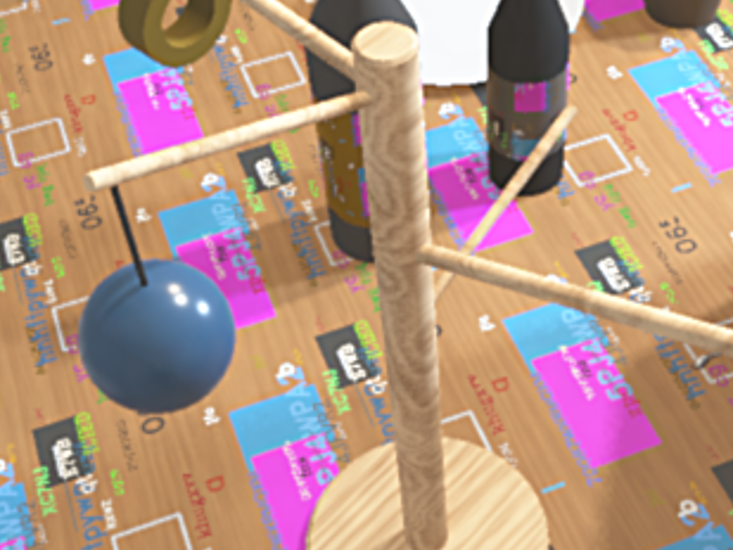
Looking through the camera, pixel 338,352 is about 92.8 cm away.
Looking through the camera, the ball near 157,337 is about 47.2 cm away.
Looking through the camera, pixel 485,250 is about 97.9 cm away.
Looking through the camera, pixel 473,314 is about 94.1 cm away.
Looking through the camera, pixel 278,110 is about 109.5 cm away.
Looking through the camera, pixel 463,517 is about 82.0 cm away.
